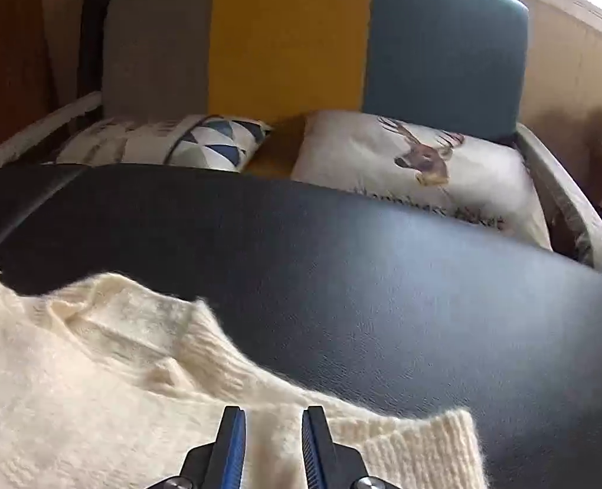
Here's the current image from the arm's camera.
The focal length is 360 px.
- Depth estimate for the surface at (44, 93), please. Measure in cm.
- approximately 120.0 cm
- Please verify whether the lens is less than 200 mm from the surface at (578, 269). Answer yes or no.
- no
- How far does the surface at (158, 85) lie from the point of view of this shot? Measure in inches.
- approximately 35.1 in
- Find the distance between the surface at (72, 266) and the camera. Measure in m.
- approximately 0.279 m
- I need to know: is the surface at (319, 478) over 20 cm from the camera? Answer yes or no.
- no
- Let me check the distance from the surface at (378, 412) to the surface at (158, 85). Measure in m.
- approximately 0.987 m
